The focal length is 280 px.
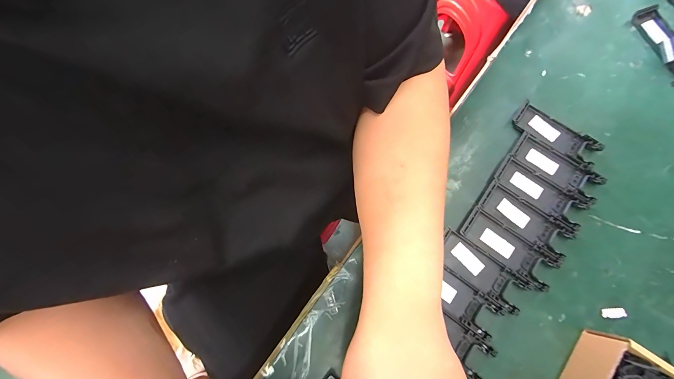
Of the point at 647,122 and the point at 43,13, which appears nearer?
the point at 43,13

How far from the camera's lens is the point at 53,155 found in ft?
0.543

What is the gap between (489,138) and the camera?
0.353m

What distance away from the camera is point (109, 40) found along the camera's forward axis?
0.153 metres

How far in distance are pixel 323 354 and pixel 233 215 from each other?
0.167 meters

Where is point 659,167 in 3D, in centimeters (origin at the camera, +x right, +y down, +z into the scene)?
(38.0, -2.6, 33.4)

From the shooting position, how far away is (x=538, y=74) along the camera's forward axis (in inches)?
14.86

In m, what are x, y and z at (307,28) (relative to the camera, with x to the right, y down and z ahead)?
(-0.022, -0.121, 0.212)

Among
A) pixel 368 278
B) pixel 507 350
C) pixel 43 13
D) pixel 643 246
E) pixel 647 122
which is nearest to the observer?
pixel 43 13

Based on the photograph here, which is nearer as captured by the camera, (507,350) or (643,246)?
(507,350)

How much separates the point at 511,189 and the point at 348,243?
75.7 cm

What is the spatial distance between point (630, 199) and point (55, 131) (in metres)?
0.520

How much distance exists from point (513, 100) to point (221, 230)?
15.32 inches

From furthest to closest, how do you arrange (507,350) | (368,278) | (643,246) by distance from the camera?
(643,246) > (507,350) > (368,278)

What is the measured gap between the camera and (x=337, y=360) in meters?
0.286

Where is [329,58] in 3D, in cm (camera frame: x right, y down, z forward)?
(-0.6, -11.0, 23.8)

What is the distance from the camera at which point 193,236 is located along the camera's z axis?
0.841ft

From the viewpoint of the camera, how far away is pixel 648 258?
309mm

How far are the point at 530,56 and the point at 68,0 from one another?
0.477m

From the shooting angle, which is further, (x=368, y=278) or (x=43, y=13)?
(x=368, y=278)

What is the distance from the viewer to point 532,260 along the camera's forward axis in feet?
1.003

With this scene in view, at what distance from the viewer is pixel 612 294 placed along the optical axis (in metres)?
0.299

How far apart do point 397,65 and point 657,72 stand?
0.378m
